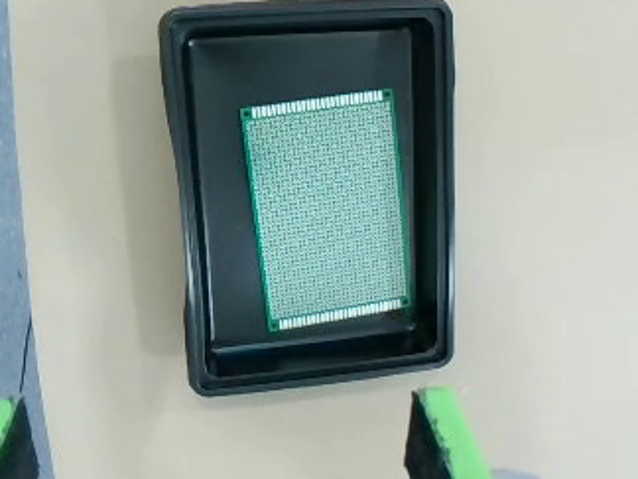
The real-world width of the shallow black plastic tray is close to 13.4 cm.
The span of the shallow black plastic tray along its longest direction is 18.9 cm.
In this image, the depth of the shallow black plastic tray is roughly 34.2 cm.
